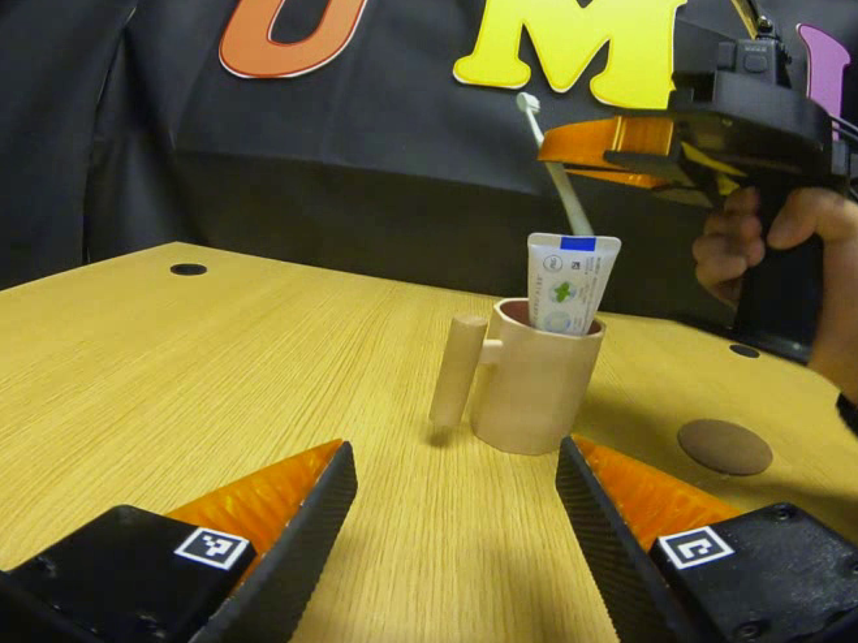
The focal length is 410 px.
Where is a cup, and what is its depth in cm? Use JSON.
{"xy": [538, 385], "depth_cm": 22.3}
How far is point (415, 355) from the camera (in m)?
0.350
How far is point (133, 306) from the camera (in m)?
0.299
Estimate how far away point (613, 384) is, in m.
0.357
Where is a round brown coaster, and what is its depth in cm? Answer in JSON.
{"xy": [723, 447], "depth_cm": 25.3}
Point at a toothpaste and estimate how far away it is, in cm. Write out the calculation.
Pixel: (572, 283)
Edge pixels: (529, 283), (606, 287)
Size in the image = sqrt((606 - 529)**2 + (287 - 283)**2) = 77 px
True size ~ 4.1 cm
Distance from the camera = focal length * true size / size in the image = 410 * 4.1 / 77 = 21.8 cm
